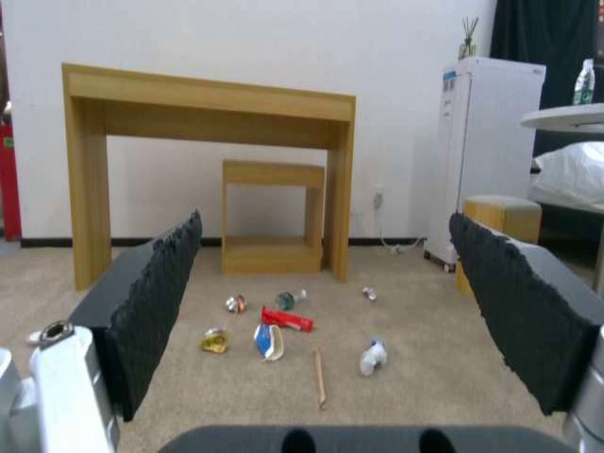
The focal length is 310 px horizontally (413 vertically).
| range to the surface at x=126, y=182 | 193 cm |
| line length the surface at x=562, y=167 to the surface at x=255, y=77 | 238 cm |
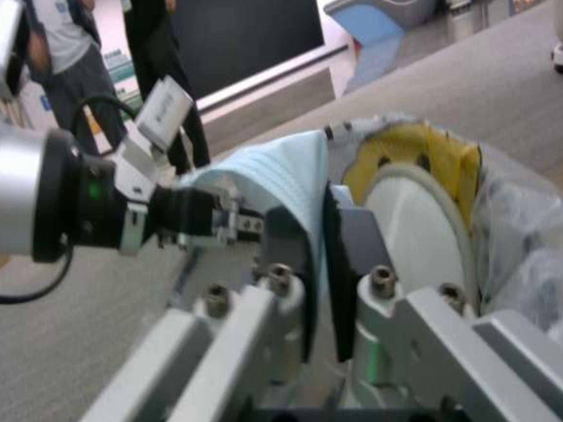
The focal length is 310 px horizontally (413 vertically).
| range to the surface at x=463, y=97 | 159 cm |
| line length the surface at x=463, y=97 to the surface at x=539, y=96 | 36 cm |
